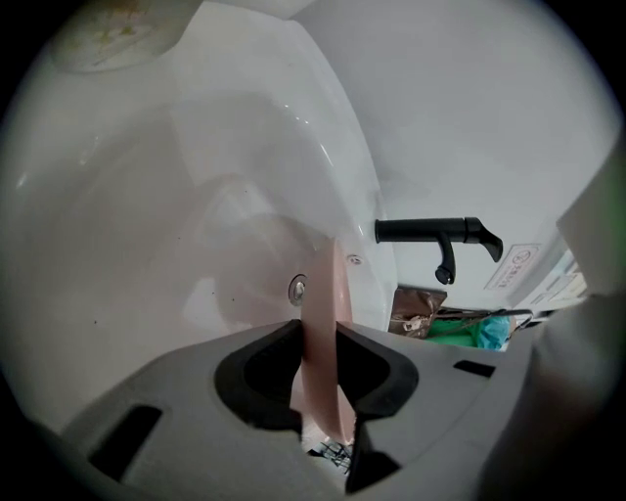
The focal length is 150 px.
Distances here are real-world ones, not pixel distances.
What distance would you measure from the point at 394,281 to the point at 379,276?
0.208 metres

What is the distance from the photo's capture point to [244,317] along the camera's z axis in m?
0.184

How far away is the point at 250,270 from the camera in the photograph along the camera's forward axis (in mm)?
193

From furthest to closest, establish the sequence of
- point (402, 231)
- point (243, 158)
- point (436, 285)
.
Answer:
point (436, 285), point (402, 231), point (243, 158)

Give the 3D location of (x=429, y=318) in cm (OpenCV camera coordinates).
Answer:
(48.2, 28.7, 48.6)

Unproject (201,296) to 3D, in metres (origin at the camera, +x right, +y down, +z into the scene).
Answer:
(-0.125, 0.052, 0.138)

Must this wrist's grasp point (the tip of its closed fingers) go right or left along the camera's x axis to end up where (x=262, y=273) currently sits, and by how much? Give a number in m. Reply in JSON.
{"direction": "left", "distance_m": 0.083}

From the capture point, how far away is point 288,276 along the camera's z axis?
0.250 meters

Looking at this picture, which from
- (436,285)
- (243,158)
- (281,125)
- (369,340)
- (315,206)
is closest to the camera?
(369,340)

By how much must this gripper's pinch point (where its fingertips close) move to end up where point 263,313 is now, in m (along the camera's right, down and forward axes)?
(-0.085, 0.047, 0.103)

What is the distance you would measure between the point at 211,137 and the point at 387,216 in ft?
1.173

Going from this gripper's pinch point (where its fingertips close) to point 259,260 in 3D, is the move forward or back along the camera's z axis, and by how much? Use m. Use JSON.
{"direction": "forward", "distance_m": 0.093}

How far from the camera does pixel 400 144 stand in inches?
8.02

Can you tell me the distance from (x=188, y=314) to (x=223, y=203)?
13.2 cm

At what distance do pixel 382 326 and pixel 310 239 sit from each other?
36.8 centimetres

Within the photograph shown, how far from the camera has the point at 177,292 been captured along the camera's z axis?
11.7 cm

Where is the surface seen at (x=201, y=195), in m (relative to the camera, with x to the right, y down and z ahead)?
(-0.117, -0.057, 0.129)

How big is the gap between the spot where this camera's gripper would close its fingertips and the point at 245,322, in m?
0.137

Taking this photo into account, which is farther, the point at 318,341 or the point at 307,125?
the point at 307,125

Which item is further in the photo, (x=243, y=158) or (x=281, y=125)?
(x=243, y=158)

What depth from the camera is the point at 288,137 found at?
0.123 metres

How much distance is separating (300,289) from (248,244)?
14.0 cm

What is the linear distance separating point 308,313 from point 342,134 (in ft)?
0.650

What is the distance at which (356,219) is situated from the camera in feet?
0.668

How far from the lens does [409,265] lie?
1.402ft

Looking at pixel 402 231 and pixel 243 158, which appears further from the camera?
pixel 402 231

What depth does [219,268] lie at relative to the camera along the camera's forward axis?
0.515 ft
